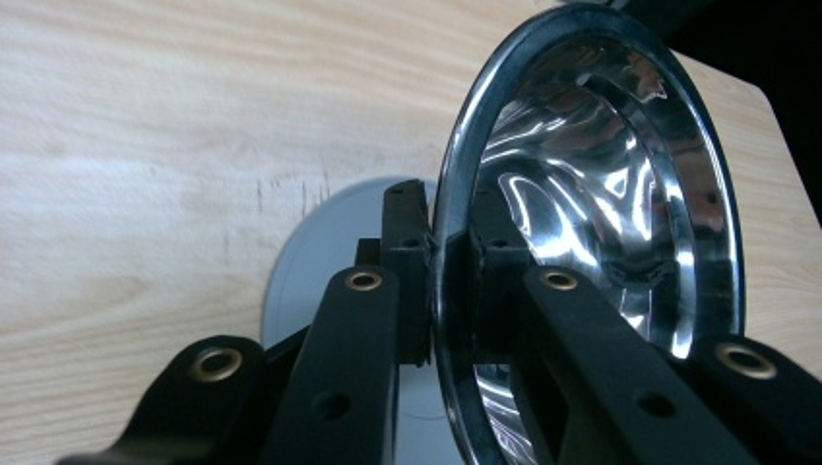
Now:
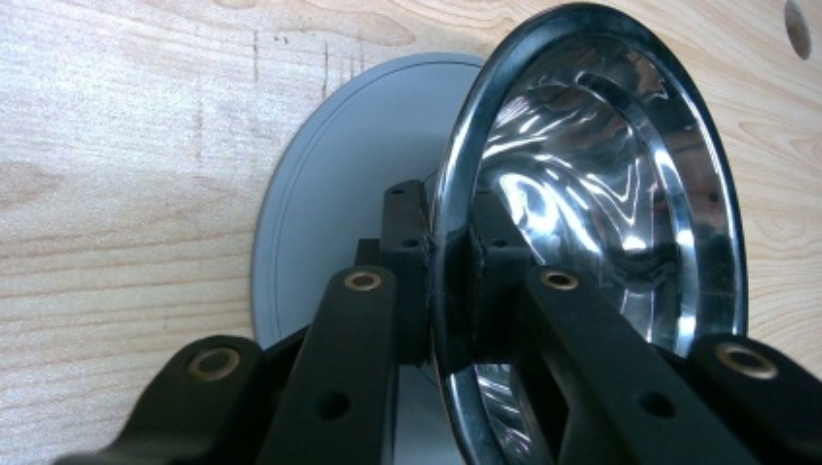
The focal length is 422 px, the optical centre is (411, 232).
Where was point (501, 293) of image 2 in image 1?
on the gripper
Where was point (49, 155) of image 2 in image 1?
[143, 270]
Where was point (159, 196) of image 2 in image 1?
[204, 289]
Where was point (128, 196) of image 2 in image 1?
[186, 290]
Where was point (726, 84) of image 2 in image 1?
hidden
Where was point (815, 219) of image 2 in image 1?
hidden
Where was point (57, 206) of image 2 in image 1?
[147, 299]
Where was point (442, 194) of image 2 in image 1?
moved
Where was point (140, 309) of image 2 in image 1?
hidden
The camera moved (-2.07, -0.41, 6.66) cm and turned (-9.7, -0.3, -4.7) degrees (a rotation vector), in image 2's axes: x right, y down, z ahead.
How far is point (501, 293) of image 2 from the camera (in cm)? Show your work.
In image 1: it moves with the camera, so can't triangulate
Depth ≈ 8.4 cm
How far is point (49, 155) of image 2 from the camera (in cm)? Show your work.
In image 1: (143, 270)
Lens distortion: small
Corrected for the turn = (143, 270) rotated by (9.7, 0.3, 4.7) degrees = (146, 176)
Shift in x = 146 − 49 = 97 px
Pixels from centre = 146 − 411 = -265 px
Depth = (focal length × move right − pixels from centre × move ahead) / shift = (422 × (-2.07) − (-265) × 6.66) / 97 = (-873.54 − (-1764.9)) / 97 = 891.36 / 97 = 9.2 cm
